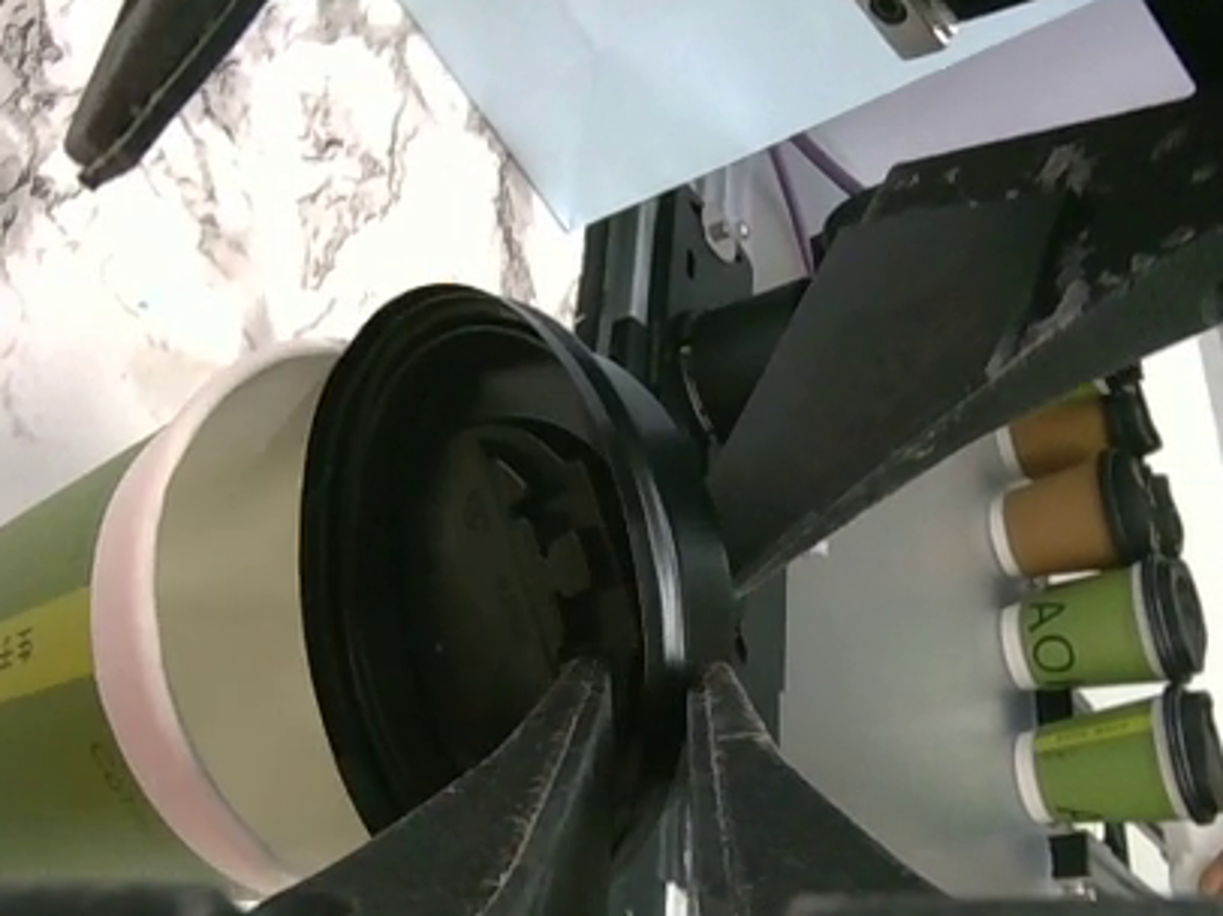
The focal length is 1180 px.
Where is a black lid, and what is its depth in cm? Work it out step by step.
Pixel: (1197, 766)
Edges: (1180, 689), (1210, 821)
Size in the image = √((1210 − 1180)² + (821 − 689)²) = 135 px
True size ≈ 8.3 cm
Depth = focal length × true size / size in the image = 1180 × 8.3 / 135 = 72.5 cm
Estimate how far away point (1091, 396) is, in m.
0.879
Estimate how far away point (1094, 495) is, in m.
0.823
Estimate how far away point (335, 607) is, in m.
0.171
